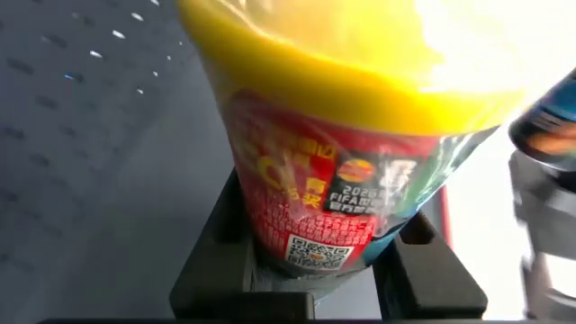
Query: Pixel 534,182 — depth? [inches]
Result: ~18.1 inches
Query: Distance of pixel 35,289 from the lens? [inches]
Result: ~7.5 inches
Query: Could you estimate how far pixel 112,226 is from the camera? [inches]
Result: ~8.6 inches
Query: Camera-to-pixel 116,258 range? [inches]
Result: ~8.1 inches
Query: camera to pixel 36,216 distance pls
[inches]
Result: ~7.4 inches
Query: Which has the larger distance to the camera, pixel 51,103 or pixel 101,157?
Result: pixel 101,157
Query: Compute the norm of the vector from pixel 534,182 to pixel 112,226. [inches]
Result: ~22.6 inches
